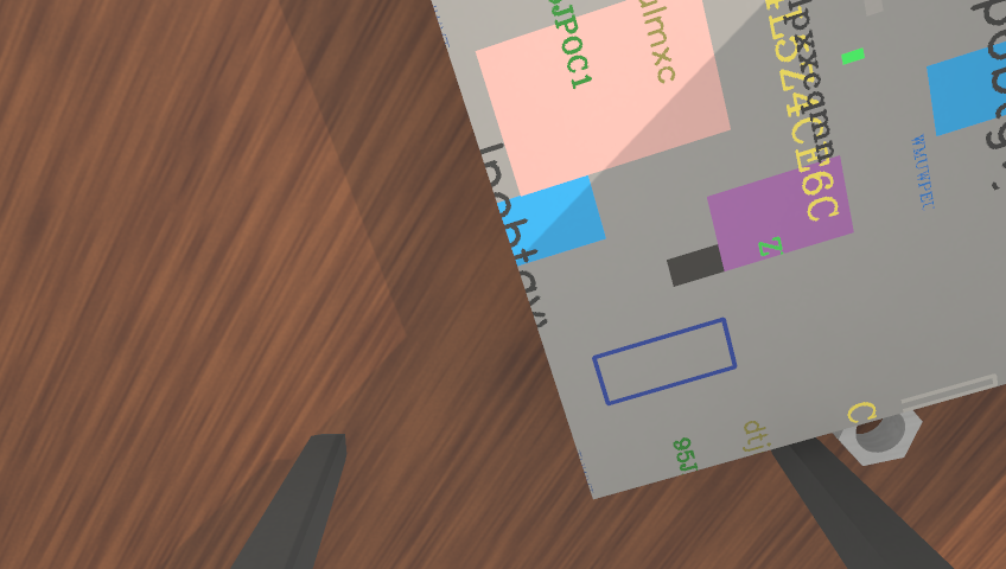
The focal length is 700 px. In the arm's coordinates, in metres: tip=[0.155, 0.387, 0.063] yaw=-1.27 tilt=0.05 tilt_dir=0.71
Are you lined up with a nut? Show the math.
Nut: pixel (882, 439)
Where the gripper would land: (554, 405)
Error right in the picture: about 0.060 m
Error up in the picture: about -0.006 m
Picture right, in the arm's axes = (cos(yaw), sin(yaw)) = (cos(-1.27), sin(-1.27)) = (0.296, -0.955)
Picture up, in the arm's axes = (-sin(yaw), cos(yaw)) = (0.955, 0.296)
Move = error right * picture right + error up * picture up = 0.060 * (0.296, -0.955) + (-0.006) * (0.955, 0.296) = (0.012, -0.059) m
Goal = tip + move = (0.155, 0.387) + (0.012, -0.059) = (0.167, 0.328) m
Length of the move = sqrt(0.012^2 + (-0.059)^2) = 0.060 m
Lined up (within 0.02 m)? 0.060 >= 0.02, so no
